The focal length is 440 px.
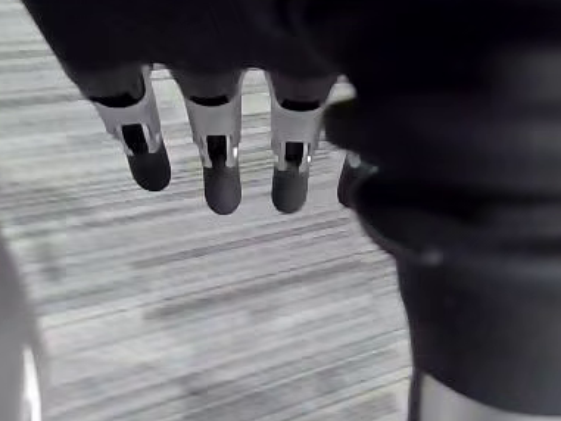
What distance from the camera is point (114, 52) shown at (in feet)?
0.290

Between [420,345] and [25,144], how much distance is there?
52.4cm

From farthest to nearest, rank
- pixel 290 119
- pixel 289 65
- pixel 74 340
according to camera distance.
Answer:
1. pixel 74 340
2. pixel 290 119
3. pixel 289 65

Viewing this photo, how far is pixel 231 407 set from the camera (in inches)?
18.61

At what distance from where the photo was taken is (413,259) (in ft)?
0.218

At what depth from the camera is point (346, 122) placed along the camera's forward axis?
0.228ft

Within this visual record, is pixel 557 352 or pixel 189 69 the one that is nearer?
pixel 557 352

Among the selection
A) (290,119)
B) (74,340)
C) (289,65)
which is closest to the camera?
(289,65)

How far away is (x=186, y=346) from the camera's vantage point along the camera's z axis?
479 mm

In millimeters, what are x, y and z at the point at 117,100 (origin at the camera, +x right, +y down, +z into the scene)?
(-48, -31, 132)

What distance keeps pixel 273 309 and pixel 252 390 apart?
3.81 inches

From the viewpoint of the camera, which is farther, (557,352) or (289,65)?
(289,65)

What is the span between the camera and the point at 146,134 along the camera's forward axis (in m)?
0.156

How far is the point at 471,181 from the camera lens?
0.193 ft

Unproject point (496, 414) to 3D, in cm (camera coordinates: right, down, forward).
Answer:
(3.5, 3.3, 6.9)

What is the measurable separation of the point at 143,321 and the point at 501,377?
455 millimetres

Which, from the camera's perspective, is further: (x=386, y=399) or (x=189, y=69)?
(x=386, y=399)

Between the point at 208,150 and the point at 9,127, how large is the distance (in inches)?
16.86

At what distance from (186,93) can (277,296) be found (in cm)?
41.8

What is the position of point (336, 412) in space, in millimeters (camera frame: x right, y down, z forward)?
(67, 243, 510)

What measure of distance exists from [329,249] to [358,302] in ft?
0.257

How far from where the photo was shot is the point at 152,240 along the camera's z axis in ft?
1.656

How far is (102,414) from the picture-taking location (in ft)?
1.408
